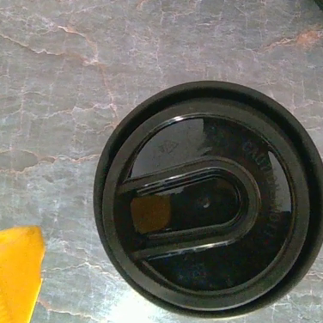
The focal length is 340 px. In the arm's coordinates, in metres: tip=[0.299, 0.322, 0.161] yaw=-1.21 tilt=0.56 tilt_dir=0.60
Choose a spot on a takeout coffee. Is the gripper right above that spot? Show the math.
Takeout coffee: at (210, 198)
Spot straight below the gripper: (207, 225)
Offset right in the picture: about 0.001 m
Offset up in the picture: about 0.009 m
Picture right, in the arm's axes = (cos(yaw), sin(yaw)) = (cos(-1.21), sin(-1.21)) = (0.353, -0.936)
Picture up, in the arm's axes = (-sin(yaw), cos(yaw)) = (0.936, 0.353)
Move = offset right * picture right + offset up * picture up = 0.001 * (0.353, -0.936) + 0.009 * (0.936, 0.353) = (0.009, 0.002) m
Target = tip + move = (0.299, 0.322) + (0.009, 0.002) = (0.308, 0.324) m
Length of the move = sqrt(0.009^2 + 0.002^2) = 0.009 m
Lined up (within 0.02 m)? 0.009 < 0.02, so yes
